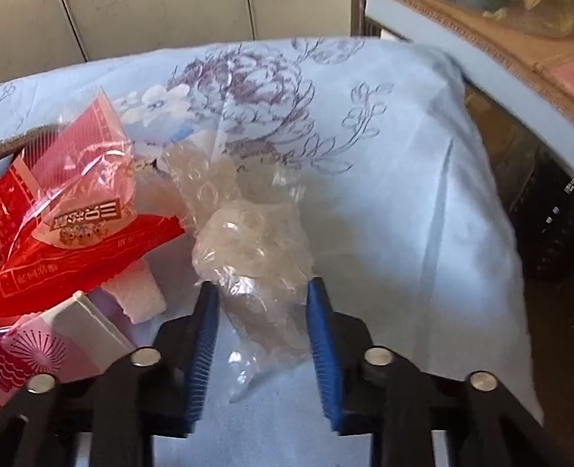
3D distance between point column 268, row 273 and point column 455, row 238: 9.1 centimeters
depth to point column 443, row 346: 13.1 centimeters
point-to-point distance point column 443, row 346–point column 236, row 1: 80.6 centimeters
